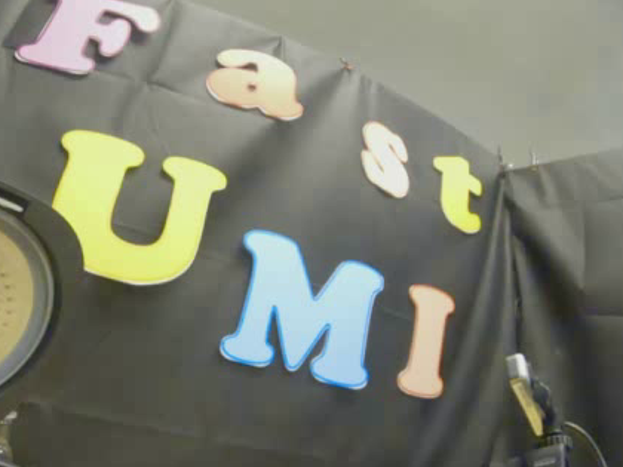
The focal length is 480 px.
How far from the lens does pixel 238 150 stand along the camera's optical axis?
42.84 inches

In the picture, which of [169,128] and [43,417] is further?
[169,128]

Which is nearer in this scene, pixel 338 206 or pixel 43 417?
pixel 43 417

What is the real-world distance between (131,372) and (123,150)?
1.705 feet

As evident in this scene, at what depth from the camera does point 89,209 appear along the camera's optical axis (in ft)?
2.742

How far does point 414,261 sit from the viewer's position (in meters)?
1.284

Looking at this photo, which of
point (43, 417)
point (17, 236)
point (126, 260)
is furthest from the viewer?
point (126, 260)

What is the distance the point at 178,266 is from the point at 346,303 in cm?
41.3

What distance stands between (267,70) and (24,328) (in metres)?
1.081

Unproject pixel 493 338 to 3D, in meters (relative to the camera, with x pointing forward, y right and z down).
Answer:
(1.360, 0.583, 0.309)

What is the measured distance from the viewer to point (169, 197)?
3.123 ft

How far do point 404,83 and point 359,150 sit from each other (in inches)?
37.62

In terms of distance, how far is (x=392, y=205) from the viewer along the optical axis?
4.274 ft

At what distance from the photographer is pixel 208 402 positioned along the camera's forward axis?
0.868 metres

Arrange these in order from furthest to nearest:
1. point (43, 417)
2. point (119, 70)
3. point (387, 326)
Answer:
point (387, 326) → point (119, 70) → point (43, 417)

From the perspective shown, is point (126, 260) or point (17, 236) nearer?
point (17, 236)

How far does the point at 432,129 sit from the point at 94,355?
1.327 metres

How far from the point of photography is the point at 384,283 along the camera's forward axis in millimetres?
1193

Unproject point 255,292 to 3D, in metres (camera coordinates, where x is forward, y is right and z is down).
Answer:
(0.977, -0.116, 0.140)

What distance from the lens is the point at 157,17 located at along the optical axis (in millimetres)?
1160

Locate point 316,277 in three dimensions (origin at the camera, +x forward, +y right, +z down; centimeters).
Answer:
(107.5, 1.2, 11.1)

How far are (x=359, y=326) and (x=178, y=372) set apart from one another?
455 millimetres

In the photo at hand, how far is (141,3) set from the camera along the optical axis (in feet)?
3.821
